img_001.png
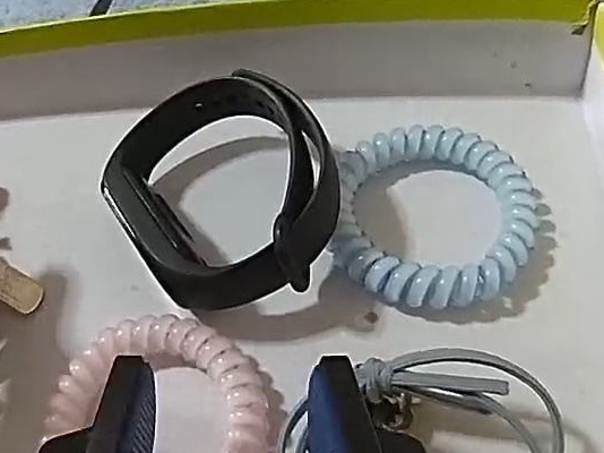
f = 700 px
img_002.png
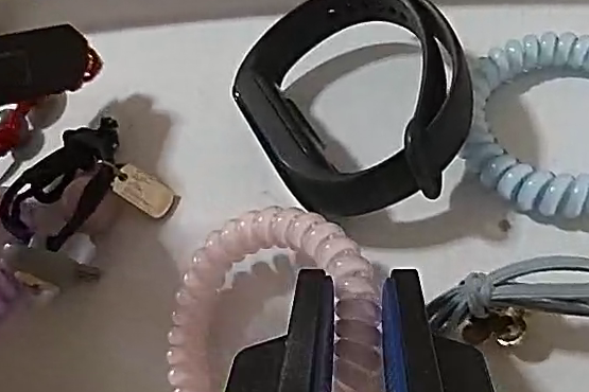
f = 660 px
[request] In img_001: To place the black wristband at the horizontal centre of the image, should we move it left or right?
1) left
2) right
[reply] 2
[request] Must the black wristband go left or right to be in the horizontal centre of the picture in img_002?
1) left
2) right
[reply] 1
